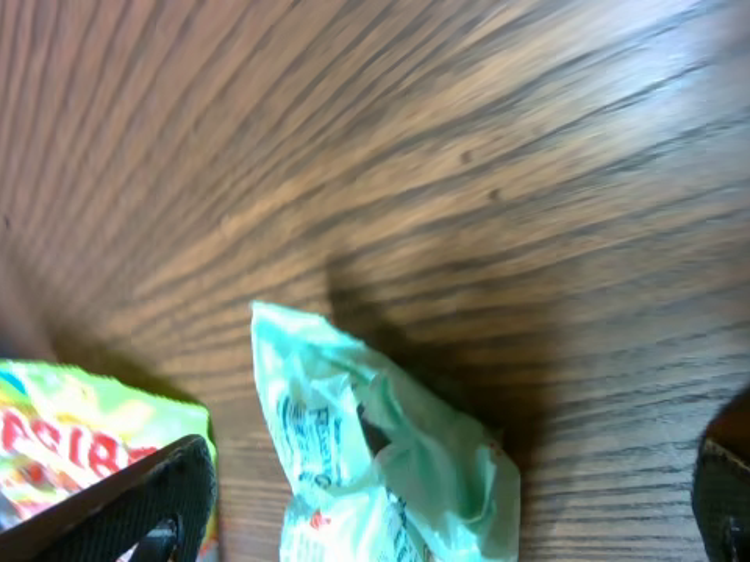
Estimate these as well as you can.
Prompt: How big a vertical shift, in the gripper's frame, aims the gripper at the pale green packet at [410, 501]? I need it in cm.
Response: 0.9 cm down.

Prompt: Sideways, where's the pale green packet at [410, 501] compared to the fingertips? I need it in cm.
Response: 0.8 cm left.

